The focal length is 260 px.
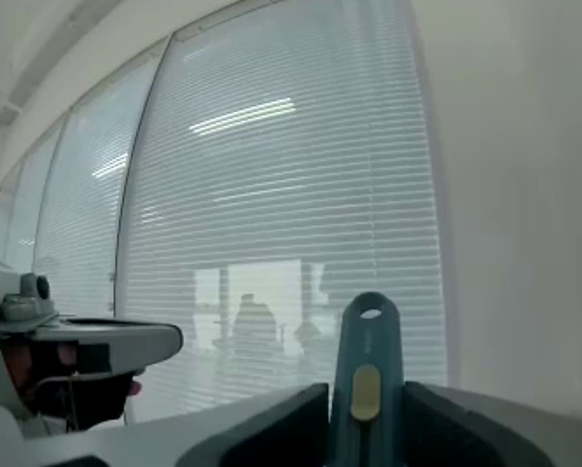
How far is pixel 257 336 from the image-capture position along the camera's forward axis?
65.8 cm

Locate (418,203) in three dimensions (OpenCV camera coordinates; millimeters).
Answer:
(282, -72, 546)

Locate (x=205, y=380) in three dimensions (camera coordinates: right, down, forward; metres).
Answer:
(-0.261, 0.405, 0.702)

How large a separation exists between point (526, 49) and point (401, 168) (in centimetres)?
49.9

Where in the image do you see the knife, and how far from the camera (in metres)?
(364,417), 0.083 metres

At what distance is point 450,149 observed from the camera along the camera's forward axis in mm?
512

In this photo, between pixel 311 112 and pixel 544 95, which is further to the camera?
pixel 311 112

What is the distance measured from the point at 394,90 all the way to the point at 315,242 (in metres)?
0.457

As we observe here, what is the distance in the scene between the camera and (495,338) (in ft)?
1.275

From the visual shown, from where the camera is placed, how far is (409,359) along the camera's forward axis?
0.488 meters

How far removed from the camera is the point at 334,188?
25.43 inches

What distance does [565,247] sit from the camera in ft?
1.150

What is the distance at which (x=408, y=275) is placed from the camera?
527mm

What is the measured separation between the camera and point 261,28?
2.993 ft

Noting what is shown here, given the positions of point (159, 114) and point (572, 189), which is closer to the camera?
point (572, 189)

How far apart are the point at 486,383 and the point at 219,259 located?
0.722 m

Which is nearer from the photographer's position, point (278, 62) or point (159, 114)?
point (278, 62)

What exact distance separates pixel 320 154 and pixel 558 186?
1.894 feet
